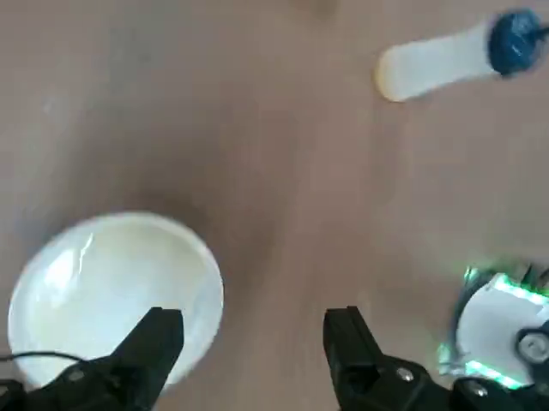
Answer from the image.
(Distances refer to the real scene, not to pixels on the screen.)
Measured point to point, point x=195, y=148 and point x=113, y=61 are 11 cm apart.
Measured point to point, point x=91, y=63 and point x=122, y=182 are 11 cm apart.
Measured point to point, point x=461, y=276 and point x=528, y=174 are 25 cm apart.
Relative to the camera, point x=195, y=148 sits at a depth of 34 cm.
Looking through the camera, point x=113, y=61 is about 30 cm away.
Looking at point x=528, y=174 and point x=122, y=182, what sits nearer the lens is point x=122, y=182.
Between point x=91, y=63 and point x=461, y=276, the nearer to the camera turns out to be point x=91, y=63.
